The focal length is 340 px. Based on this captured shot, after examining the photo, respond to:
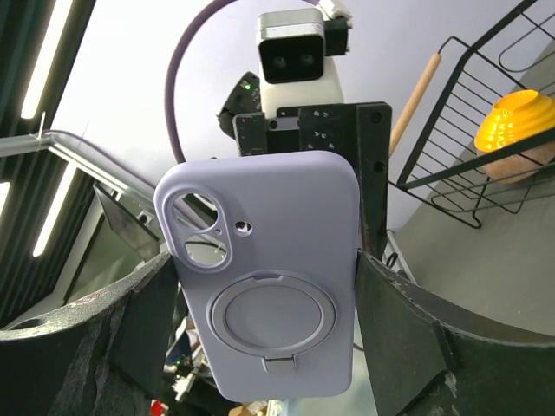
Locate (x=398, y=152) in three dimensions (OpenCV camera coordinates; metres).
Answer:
(0.294, -0.143, 0.823)

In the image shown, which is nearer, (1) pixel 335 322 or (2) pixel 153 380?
(2) pixel 153 380

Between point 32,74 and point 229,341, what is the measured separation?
3.02 metres

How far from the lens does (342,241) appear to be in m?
0.13

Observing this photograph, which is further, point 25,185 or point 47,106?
point 25,185

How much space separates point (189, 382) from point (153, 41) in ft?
8.98

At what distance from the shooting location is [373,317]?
0.12 m

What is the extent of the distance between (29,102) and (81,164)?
7.099ft

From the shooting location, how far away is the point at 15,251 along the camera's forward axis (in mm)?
3317

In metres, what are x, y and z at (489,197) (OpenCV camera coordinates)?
(0.364, -0.024, 0.577)

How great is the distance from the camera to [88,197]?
12.182ft

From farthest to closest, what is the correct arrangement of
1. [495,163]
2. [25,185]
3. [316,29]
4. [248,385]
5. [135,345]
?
[25,185] → [495,163] → [316,29] → [248,385] → [135,345]

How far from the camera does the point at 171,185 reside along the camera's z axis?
0.388 ft

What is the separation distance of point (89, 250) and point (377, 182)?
4482 millimetres

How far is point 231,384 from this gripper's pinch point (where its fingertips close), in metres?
0.08

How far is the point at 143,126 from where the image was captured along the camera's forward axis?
34.91 inches

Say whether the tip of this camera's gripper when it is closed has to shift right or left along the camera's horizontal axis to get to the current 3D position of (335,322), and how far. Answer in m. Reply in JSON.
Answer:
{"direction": "right", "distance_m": 0.030}

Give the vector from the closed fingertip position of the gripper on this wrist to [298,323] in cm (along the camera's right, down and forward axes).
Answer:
(1.3, 3.1, 0.4)

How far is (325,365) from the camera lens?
0.561 feet

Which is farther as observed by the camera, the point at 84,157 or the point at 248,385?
the point at 84,157

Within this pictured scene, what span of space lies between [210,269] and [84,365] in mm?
70

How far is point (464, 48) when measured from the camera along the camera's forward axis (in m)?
0.73

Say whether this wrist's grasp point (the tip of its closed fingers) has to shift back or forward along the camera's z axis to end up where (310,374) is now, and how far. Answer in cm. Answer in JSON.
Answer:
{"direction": "forward", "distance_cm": 2.6}

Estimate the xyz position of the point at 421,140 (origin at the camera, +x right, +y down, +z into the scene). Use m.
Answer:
(0.249, -0.122, 0.587)

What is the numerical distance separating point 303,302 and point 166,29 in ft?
2.73

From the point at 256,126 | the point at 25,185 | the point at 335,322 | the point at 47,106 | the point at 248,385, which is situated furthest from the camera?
the point at 25,185

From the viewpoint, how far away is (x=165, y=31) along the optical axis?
0.79 metres
